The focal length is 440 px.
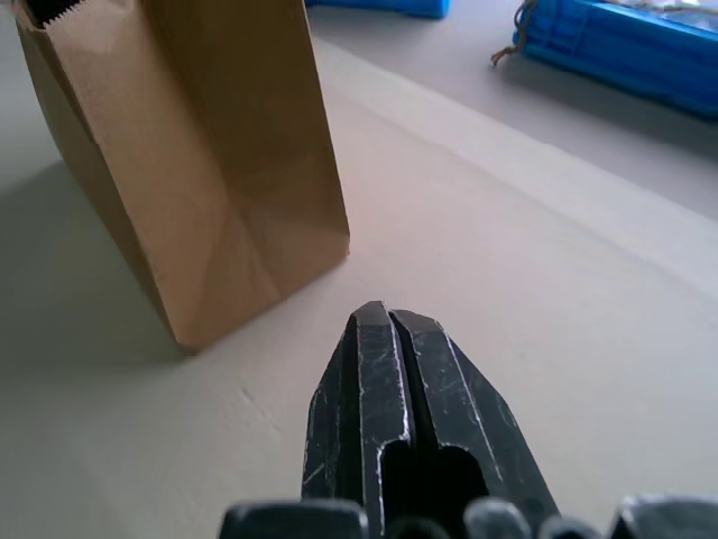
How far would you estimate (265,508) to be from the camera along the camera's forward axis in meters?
0.048

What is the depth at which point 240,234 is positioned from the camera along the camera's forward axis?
0.183m

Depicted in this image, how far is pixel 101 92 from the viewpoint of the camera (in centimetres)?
13.2

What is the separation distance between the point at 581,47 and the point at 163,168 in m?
0.319

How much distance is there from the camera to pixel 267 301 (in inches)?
7.69

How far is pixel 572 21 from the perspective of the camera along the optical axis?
1.052 ft

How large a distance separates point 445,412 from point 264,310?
14.3 cm

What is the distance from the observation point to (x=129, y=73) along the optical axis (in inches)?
5.56

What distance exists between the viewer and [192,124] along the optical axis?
0.165 metres

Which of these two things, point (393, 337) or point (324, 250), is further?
point (324, 250)

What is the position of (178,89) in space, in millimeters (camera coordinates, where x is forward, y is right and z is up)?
(159, -63, 65)

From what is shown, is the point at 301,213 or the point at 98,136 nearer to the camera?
the point at 98,136

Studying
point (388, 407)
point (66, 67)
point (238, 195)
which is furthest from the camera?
point (238, 195)

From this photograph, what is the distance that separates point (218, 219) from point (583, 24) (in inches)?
12.05

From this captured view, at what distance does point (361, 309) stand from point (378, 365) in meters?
0.017

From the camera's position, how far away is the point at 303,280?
20.2 centimetres

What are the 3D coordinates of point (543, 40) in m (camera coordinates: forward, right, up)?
(0.338, 0.147, 0.177)

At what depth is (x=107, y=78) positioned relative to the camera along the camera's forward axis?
134 mm

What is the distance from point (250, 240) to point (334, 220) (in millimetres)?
38

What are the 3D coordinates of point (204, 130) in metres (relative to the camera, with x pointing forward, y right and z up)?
(0.169, -0.057, 0.053)

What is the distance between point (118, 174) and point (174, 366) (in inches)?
3.07

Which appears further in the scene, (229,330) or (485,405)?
(229,330)

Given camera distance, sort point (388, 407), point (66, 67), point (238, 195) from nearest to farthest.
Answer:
point (388, 407) → point (66, 67) → point (238, 195)
